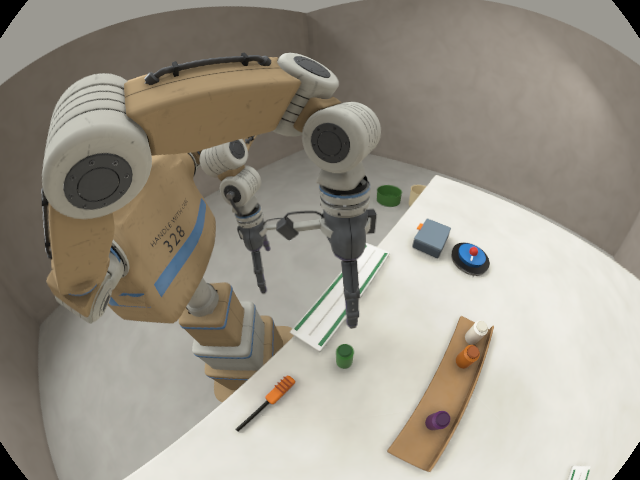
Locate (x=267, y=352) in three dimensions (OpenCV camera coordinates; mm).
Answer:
(-235, 504, 918)

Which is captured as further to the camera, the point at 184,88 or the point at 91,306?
the point at 91,306

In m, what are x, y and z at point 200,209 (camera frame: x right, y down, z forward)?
(-0.348, -0.089, 0.598)

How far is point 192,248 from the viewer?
500 mm

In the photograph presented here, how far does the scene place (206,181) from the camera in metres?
3.083

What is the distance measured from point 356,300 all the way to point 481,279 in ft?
2.549

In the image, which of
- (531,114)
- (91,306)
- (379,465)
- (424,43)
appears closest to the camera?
(91,306)

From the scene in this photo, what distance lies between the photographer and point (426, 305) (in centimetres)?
71.6

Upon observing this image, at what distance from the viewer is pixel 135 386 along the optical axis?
107.2 cm

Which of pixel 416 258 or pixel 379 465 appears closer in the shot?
pixel 379 465

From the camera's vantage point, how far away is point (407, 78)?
269.1 centimetres

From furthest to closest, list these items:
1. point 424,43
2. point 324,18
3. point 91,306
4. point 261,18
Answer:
point 324,18, point 261,18, point 424,43, point 91,306

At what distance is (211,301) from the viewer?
0.674 metres

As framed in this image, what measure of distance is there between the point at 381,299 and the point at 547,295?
806 mm

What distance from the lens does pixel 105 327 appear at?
143.6cm

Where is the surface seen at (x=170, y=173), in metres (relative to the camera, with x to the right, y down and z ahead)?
(-0.368, -0.163, 0.461)

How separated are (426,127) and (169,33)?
155.16 inches

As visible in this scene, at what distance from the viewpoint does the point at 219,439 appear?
0.413 m

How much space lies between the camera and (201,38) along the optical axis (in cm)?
191.9

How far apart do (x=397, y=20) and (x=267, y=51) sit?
6.955ft

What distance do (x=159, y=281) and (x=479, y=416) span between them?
89.2 centimetres

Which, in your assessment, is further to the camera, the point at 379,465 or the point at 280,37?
the point at 280,37

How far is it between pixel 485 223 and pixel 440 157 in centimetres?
262.9
